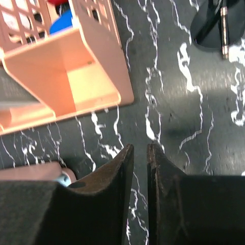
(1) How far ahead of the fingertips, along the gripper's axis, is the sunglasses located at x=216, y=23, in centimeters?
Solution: 12.9 cm
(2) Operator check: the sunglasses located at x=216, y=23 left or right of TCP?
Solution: right
